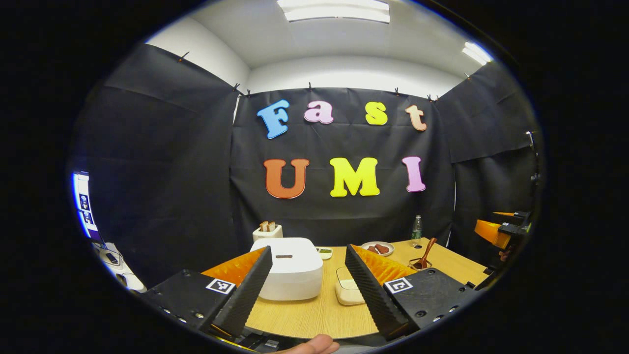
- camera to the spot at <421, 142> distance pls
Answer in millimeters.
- Roughly 916 mm.
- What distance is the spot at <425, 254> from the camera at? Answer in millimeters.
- Roughly 381 mm.
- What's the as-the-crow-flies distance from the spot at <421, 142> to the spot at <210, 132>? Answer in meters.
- Roughly 1.477 m.
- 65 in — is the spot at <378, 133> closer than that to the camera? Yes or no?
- Yes.
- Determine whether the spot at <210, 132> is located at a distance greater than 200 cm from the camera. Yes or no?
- No.
